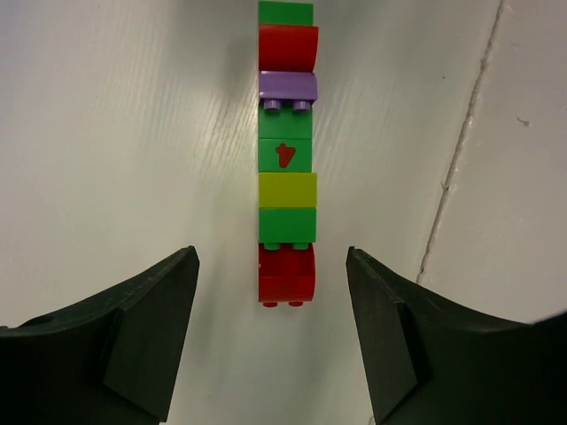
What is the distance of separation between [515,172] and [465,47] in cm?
10.0

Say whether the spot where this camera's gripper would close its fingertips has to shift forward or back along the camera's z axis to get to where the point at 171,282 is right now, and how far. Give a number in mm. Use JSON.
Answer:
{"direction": "back", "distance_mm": 31}

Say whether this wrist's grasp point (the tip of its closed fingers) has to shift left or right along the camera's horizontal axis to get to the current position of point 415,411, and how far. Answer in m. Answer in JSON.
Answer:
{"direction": "right", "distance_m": 0.036}

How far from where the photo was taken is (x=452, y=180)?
0.255 m

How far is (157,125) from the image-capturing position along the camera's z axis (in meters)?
0.236

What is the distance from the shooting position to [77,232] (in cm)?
23.7

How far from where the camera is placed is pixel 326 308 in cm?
25.7

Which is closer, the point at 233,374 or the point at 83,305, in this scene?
the point at 83,305

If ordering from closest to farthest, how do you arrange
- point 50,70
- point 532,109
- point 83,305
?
point 83,305 < point 50,70 < point 532,109

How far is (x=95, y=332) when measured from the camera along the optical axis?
0.233 feet

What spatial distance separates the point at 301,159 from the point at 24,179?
187 mm

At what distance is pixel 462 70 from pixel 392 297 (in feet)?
0.757

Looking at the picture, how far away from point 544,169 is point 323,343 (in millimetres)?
212

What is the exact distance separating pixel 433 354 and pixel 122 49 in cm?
25.5

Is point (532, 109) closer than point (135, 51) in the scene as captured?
No

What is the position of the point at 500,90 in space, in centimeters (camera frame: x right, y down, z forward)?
(15.8, -9.0, 25.3)

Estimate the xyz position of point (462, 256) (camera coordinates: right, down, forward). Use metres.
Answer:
(0.132, 0.033, 0.260)

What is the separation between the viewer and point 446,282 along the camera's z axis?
0.260 m

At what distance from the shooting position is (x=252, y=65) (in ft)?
0.785

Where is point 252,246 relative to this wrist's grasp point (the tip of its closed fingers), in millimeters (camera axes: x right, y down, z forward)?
(-17, 6, 100)

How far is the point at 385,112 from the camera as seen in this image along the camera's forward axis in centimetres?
25.0

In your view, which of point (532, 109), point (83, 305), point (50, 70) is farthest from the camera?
point (532, 109)

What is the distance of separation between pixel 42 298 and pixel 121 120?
0.135 metres

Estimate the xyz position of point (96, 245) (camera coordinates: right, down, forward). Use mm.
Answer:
(-132, 23, 239)

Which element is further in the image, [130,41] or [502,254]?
[502,254]

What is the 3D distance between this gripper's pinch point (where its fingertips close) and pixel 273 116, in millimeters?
87

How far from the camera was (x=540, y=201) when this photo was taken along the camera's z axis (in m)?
0.261
